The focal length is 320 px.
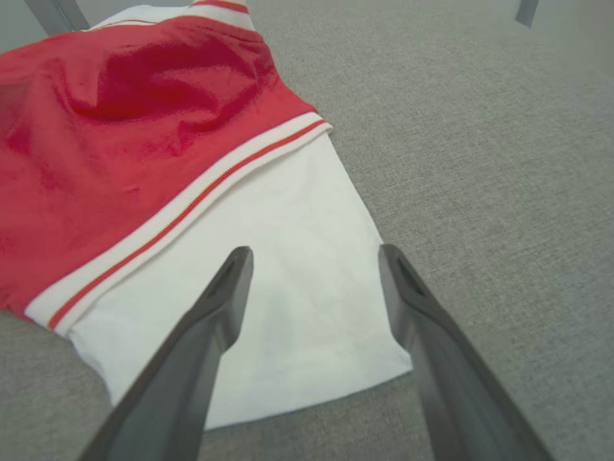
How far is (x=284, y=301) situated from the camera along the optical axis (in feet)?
0.418

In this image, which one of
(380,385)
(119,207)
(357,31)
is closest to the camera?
(380,385)

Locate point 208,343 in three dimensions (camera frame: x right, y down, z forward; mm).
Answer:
(-23, 27, 74)

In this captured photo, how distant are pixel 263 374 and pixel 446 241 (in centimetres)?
9.4

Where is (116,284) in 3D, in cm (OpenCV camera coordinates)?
(-8.2, 2.3, 13.3)

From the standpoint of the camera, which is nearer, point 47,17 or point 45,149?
point 45,149

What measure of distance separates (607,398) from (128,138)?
0.240 m

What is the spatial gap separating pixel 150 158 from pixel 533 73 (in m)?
0.243

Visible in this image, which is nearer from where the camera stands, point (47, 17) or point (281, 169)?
point (281, 169)

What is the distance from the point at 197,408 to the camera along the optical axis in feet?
0.224

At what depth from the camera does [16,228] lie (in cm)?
14.4

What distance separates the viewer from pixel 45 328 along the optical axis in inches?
4.98

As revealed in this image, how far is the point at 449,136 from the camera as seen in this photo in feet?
0.561

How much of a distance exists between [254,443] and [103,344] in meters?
0.070

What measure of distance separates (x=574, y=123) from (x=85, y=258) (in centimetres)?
26.3

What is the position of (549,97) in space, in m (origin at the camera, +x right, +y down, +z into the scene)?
(0.147, -0.080, 0.187)

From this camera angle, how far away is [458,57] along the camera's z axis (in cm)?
21.4

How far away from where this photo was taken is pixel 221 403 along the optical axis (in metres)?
0.112

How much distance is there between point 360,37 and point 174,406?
0.863 ft

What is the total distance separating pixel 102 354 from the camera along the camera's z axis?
0.120m

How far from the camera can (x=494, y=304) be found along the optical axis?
125 mm

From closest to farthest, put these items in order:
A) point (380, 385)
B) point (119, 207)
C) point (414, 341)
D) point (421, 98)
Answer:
1. point (414, 341)
2. point (380, 385)
3. point (119, 207)
4. point (421, 98)
